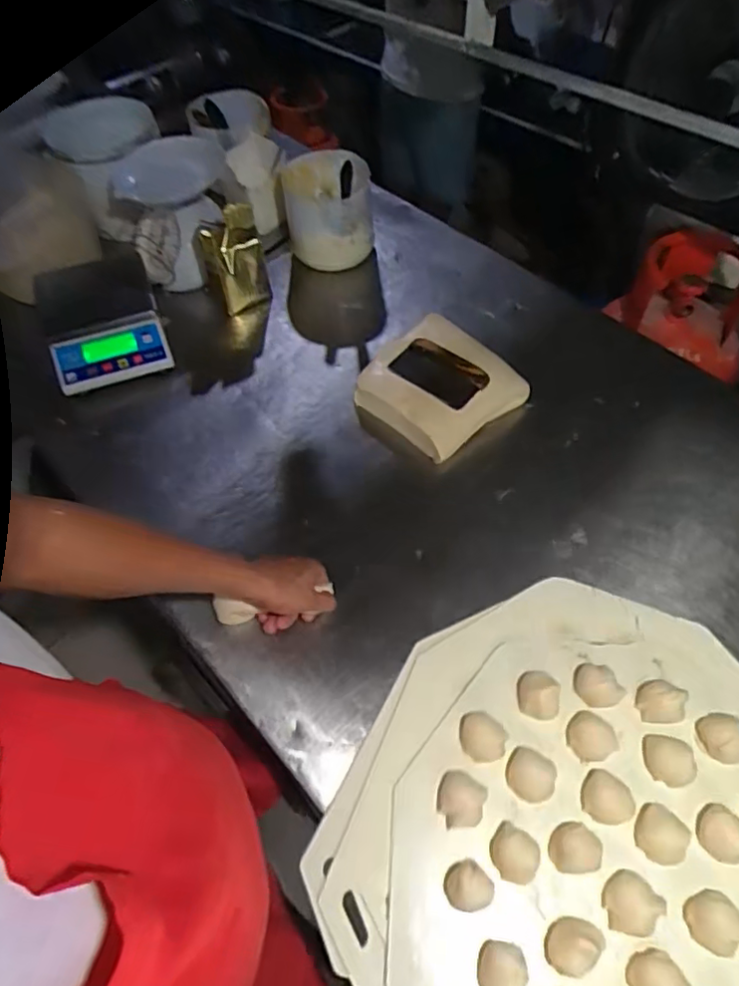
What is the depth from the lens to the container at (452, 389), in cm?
95.5
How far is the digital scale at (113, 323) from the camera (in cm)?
104.8
